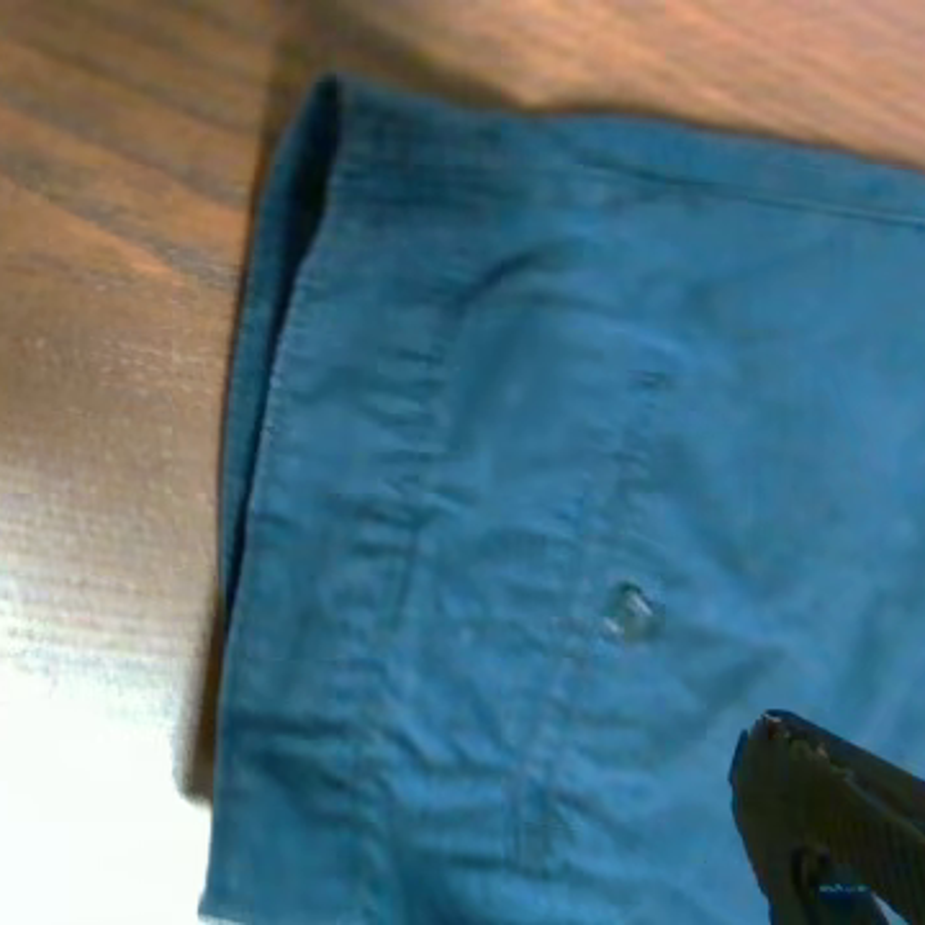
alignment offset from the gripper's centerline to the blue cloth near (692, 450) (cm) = 11 to the right / 4 down
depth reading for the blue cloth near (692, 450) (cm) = 27
